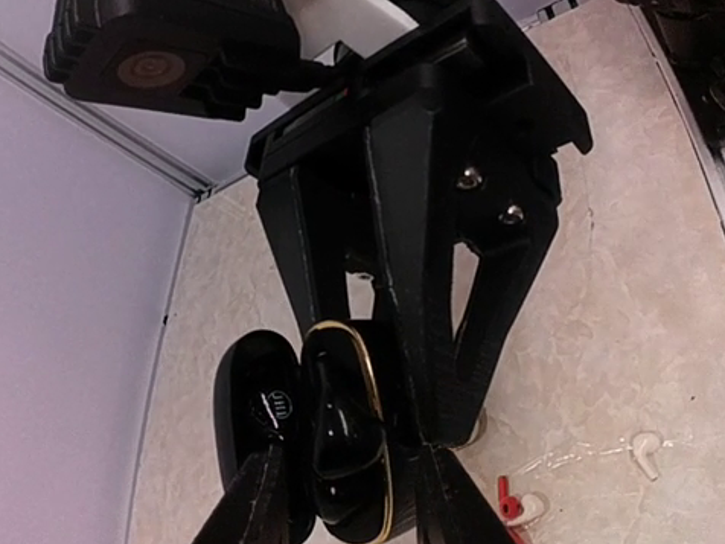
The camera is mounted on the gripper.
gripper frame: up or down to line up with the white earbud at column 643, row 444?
Down
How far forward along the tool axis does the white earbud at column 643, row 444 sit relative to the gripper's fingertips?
Approx. 12.4 centimetres
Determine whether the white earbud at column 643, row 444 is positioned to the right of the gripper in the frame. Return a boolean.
True
